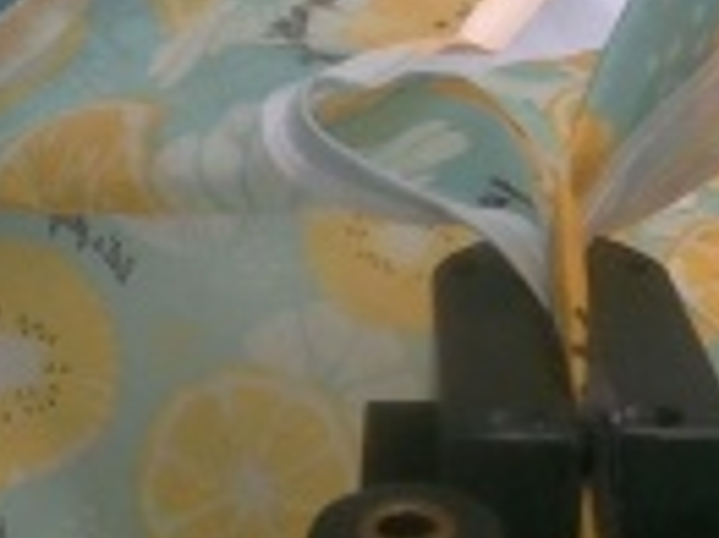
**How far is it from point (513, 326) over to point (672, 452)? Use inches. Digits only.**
0.9

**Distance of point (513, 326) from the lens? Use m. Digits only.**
0.099

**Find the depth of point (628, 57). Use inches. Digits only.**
4.6

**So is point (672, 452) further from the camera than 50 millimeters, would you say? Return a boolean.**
True

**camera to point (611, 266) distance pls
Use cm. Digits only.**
11.1

